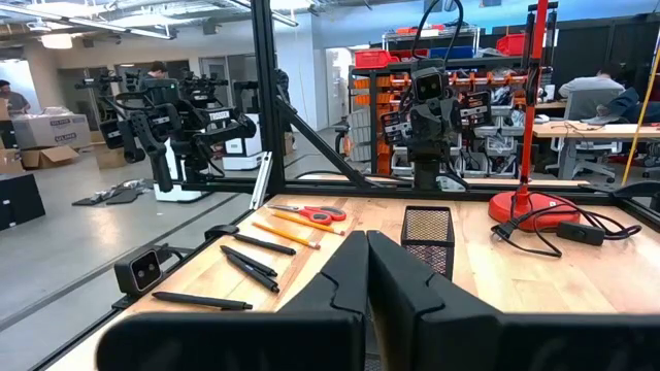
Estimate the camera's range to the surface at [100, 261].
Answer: 2.2 m.
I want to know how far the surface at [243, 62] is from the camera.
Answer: 4.6 m.
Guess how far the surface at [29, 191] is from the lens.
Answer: 3.1 m.
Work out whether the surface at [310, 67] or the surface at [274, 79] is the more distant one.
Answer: The surface at [310, 67].
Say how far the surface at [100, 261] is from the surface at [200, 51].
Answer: 3.4 m.
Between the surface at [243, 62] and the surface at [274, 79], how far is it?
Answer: 4.3 m.
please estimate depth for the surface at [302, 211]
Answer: 0.7 m.
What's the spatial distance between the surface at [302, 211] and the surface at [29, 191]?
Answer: 3.7 m.
